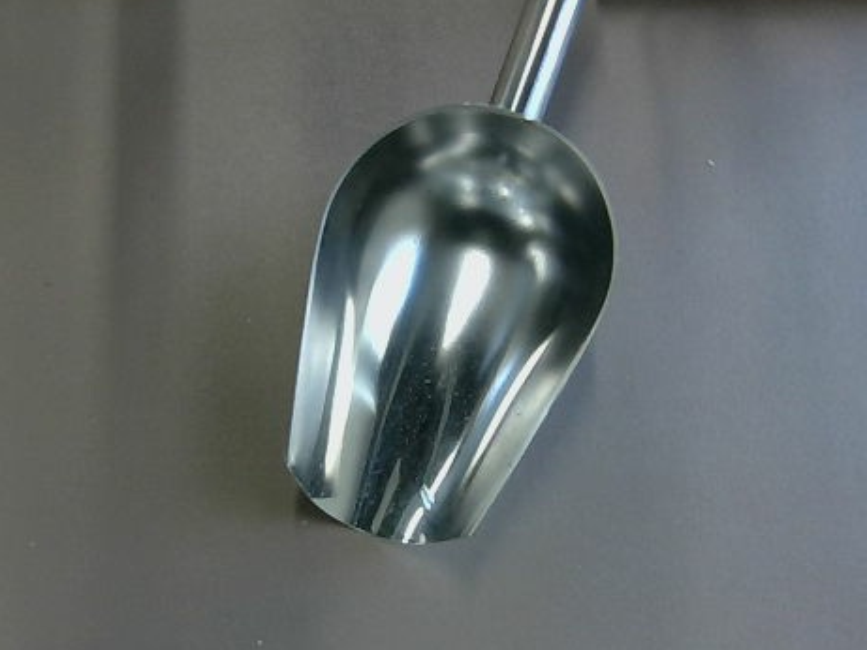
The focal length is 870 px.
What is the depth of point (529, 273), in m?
0.302
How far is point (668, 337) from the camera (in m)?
0.325
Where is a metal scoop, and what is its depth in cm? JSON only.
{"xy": [452, 340], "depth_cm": 30.3}
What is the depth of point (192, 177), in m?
0.338
